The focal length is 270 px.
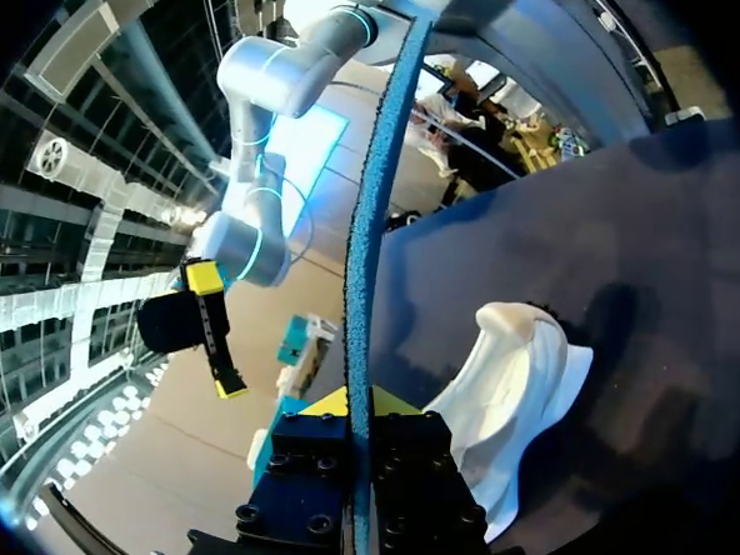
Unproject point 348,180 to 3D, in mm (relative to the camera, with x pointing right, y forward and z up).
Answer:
(-189, 2226, 858)

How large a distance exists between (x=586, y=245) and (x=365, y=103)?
97.69 inches

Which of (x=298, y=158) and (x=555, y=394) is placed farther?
(x=298, y=158)

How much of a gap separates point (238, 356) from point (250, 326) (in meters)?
0.387

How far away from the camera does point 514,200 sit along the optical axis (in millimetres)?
392

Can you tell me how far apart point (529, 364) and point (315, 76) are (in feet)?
1.512

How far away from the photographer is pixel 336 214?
2281 mm

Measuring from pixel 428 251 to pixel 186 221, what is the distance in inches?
270.36

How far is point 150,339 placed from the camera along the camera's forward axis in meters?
0.211

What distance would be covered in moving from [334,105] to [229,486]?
353.1cm

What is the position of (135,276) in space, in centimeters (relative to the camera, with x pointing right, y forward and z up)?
(-508.3, 407.0, 6.8)

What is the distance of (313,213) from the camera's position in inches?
88.48

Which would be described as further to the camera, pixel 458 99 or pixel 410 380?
pixel 458 99

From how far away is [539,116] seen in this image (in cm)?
119.8

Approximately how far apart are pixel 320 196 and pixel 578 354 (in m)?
2.277

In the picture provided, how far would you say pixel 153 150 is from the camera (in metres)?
3.577

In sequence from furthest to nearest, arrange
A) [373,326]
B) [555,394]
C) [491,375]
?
[373,326], [491,375], [555,394]

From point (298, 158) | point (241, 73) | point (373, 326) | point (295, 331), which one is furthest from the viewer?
point (295, 331)

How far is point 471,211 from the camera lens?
20.13 inches

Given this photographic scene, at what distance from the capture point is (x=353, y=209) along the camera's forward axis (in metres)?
2.288

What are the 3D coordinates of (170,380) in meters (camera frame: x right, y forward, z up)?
(-2.004, 1.953, -1.025)

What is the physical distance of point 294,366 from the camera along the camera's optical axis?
6.486 feet

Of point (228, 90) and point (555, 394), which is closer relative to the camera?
point (555, 394)
